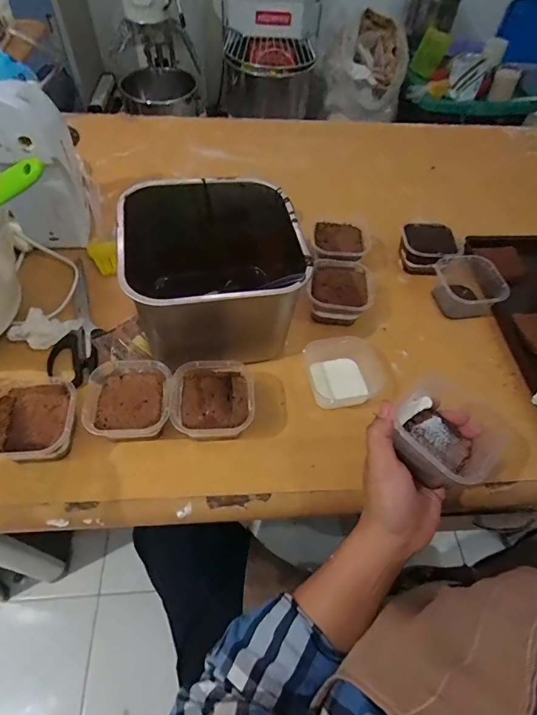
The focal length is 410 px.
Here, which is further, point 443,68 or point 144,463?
point 443,68

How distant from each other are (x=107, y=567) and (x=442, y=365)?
92.5cm

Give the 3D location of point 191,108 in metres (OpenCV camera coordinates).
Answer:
(-0.320, -1.039, 1.707)

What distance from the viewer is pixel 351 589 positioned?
11.86 inches

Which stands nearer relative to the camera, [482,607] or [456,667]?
[456,667]

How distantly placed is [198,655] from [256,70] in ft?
5.88

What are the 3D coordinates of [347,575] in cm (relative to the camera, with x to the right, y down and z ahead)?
(5.8, 16.2, 30.4)

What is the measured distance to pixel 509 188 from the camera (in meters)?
0.78

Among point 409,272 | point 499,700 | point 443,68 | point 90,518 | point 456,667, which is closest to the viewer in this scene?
point 499,700

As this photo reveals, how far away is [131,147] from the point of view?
2.273 ft

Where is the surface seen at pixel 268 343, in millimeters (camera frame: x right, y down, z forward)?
(0, -15, 451)

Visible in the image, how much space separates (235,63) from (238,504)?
1.74 m

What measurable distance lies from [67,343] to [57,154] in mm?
210

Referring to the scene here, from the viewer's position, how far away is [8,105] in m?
0.40

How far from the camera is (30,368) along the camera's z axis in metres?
0.45

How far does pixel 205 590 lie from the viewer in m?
0.52

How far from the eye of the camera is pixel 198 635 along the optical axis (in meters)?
0.50

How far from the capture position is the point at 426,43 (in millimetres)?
1619

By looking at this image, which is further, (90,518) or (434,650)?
(90,518)

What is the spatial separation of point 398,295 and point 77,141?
0.61 metres

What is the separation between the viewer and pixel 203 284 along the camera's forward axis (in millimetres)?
513

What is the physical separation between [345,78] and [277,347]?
1506 mm

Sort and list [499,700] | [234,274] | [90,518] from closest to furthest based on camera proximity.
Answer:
1. [499,700]
2. [90,518]
3. [234,274]
